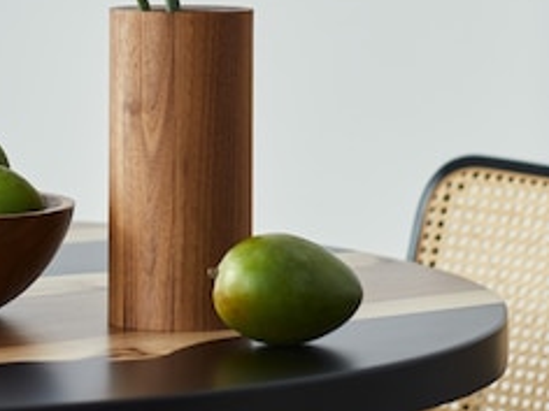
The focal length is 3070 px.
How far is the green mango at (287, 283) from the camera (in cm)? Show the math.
Edge pixels: (212, 290), (363, 290)
True size ≈ 11.6 cm
Apparent size = 363 - 212 = 151 px
Depth = focal length · true size / apparent size = 3070 · 11.6 / 151 = 235.8 cm
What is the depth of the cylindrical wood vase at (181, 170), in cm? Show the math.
Edge pixels: (181, 8), (181, 333)
True size ≈ 26.3 cm
Apparent size = 333 - 8 = 325 px
Depth = focal length · true size / apparent size = 3070 · 26.3 / 325 = 248.4 cm
